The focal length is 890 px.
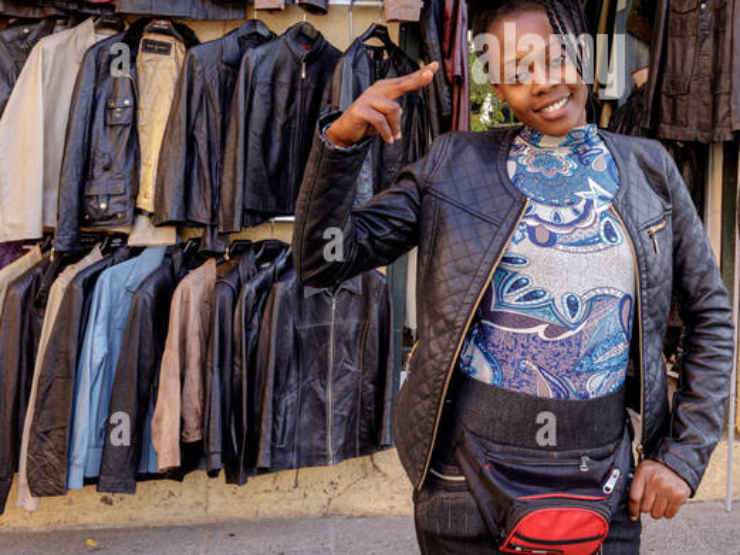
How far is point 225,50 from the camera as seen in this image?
4.34m

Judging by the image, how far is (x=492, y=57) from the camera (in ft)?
6.27

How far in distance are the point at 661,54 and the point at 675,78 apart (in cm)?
17

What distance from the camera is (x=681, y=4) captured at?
183 inches

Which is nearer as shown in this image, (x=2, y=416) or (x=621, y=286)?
(x=621, y=286)

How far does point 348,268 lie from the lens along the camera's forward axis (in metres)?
1.97

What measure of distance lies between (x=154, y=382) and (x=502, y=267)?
280 cm

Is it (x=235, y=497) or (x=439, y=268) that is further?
(x=235, y=497)

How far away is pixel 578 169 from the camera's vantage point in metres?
1.93

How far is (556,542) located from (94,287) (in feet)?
9.81

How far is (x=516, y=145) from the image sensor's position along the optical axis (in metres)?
1.98

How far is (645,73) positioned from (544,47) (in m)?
3.42

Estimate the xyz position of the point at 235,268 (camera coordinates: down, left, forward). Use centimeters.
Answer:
(-7, 61, 450)

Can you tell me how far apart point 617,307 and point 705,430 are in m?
0.37

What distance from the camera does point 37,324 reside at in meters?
4.39

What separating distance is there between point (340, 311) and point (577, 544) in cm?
265

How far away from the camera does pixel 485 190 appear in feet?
6.36

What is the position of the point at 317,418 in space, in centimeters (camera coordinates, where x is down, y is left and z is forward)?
(62, 20, 437)

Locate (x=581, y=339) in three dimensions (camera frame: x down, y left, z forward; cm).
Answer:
(13, -45, 185)

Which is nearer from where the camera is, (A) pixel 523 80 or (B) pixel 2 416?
(A) pixel 523 80

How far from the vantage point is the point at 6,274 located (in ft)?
14.5
